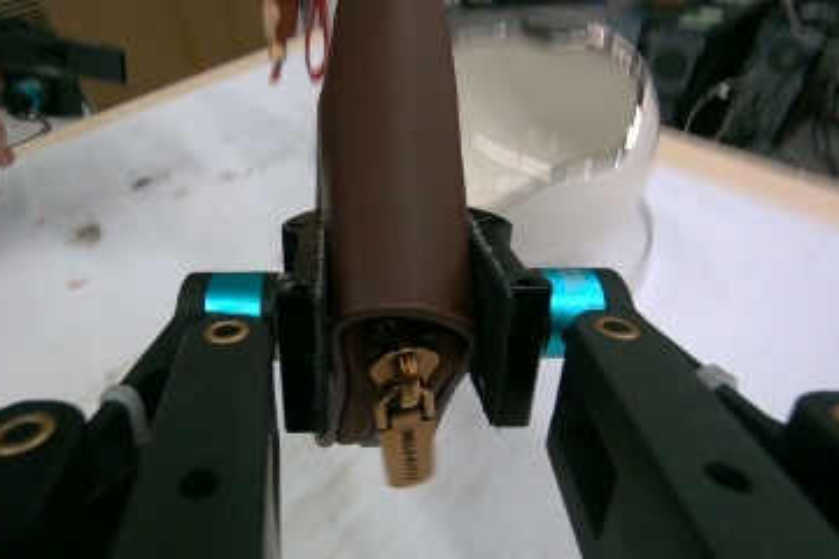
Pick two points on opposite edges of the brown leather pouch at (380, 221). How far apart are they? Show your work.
True span ≈ 2.9 cm
Opposite edges: (325, 222), (467, 221)
Apparent span = √((467 − 325)² + (222 − 221)²) = 142 px
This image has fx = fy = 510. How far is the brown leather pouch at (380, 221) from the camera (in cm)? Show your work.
Depth = focal length × true span / apparent span = 510 × 2.9 / 142 = 10.4 cm
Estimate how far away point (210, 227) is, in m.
0.357
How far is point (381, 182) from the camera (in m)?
0.101
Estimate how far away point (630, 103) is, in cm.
21.1
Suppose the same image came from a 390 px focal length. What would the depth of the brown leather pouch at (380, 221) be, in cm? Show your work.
Depth = focal length × true span / apparent span = 390 × 2.9 / 142 = 8.0 cm
